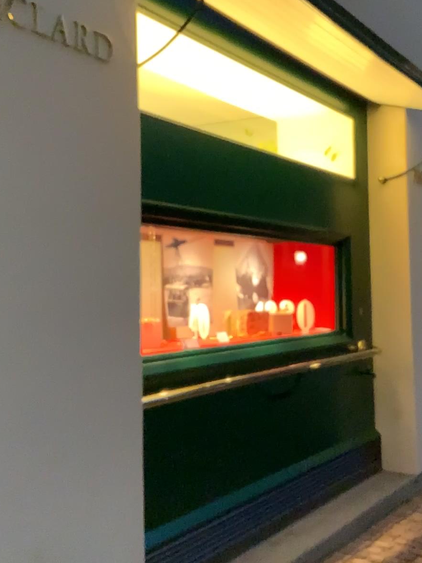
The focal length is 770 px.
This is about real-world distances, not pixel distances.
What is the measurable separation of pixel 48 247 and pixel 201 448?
5.62ft

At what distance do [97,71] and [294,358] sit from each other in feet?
8.39

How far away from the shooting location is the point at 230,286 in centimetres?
485

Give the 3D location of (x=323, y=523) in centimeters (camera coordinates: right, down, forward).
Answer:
(66, 140, 449)

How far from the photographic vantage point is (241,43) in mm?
4173

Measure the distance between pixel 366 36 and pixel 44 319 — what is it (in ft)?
7.64

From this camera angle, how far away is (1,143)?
7.72 feet

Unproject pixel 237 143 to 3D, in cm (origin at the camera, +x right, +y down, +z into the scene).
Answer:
(15, -76, 417)

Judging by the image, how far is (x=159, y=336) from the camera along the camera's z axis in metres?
4.03

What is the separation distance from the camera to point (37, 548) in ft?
8.04

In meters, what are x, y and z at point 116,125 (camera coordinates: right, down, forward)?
(-0.35, -0.57, 2.82)

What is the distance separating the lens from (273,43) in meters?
4.06

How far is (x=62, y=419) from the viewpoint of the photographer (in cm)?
256

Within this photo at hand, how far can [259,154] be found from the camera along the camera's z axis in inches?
172

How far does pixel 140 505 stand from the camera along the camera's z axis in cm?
299
